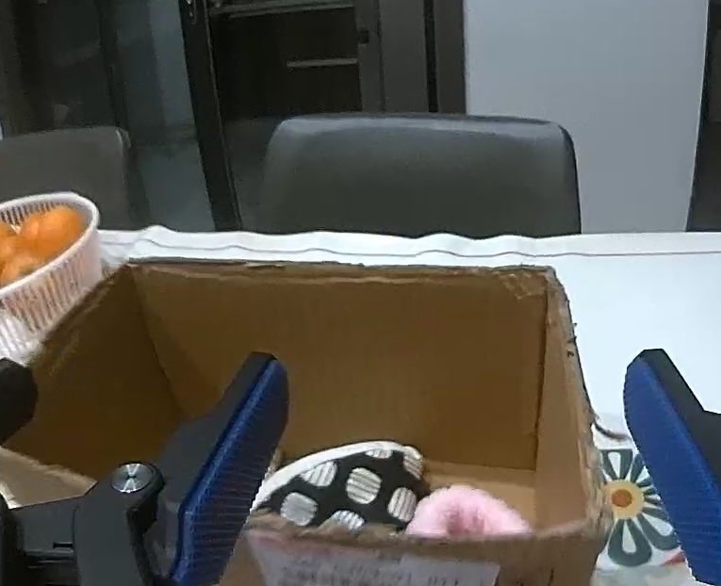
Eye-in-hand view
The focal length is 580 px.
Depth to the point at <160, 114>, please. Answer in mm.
1657 mm.

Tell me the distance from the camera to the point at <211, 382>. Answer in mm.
340 mm.

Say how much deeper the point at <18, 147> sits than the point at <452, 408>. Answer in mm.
452 mm.

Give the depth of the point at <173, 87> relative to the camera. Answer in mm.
1596 mm.

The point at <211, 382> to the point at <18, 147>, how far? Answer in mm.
663 mm.

